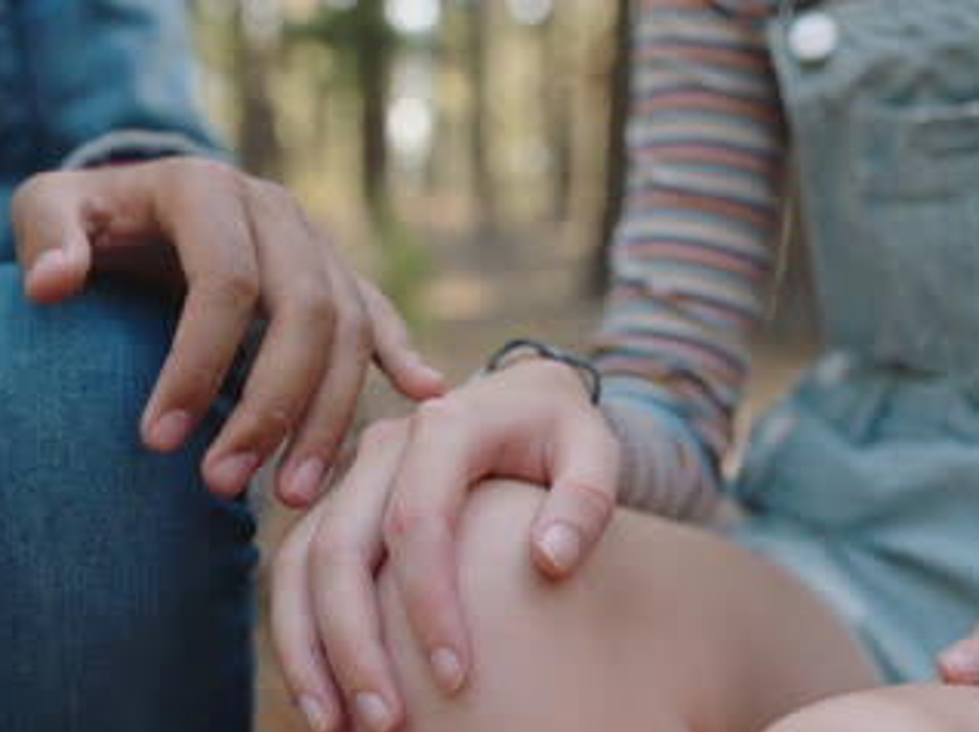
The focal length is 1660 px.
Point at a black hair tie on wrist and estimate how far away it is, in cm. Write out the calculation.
Location: (549, 355)
Edge pixels: (497, 352), (601, 379)
Size in the image = sqrt((601 - 497)^2 + (379 - 352)^2) = 107 px
Real size ≈ 5.2 cm
Depth = focal length * real size / size in the image = 1660 * 5.2 / 107 = 80.7 cm
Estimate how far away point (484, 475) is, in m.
0.700
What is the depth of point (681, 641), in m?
0.679
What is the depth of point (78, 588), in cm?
70.8
